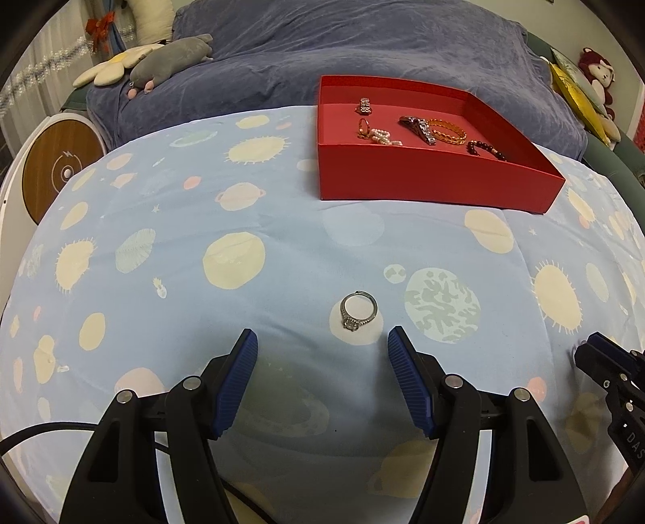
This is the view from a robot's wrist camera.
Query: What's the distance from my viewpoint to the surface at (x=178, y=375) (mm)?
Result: 114 millimeters
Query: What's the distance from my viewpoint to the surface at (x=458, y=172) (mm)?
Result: 158 millimeters
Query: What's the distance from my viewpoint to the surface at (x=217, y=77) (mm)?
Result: 590 millimeters
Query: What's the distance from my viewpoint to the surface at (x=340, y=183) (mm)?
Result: 173 millimeters
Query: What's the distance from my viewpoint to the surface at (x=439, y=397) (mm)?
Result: 69 millimeters
